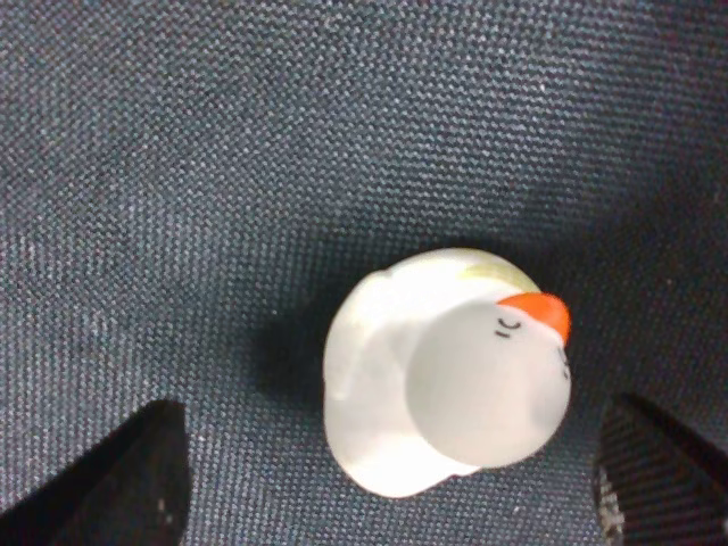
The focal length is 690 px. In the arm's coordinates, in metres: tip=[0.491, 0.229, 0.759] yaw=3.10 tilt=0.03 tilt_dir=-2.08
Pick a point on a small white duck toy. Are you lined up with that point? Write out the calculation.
Small white duck toy: pixel (444, 381)
Where the gripper would land: (389, 442)
Offset right in the image ≈ 0.008 m
Offset up in the image ≈ 0.016 m
Image right, in the arm's axes = (cos(yaw), sin(yaw)) = (cos(3.10), sin(3.10)) = (-0.999, 0.042)
Image up, in the arm's axes = (-sin(yaw), cos(yaw)) = (-0.042, -0.999)
Move = offset right × image right + offset up × image up = 0.008 × (-0.999, 0.042) + 0.016 × (-0.042, -0.999) = (-0.009, -0.016) m
New position = tip + move = (0.491, 0.229) + (-0.009, -0.016) = (0.482, 0.213) m
Distance to move = √((-0.009)² + (-0.016)²) = 0.018 m
Lined up (within 0.02 m)? 0.018 < 0.02, so yes
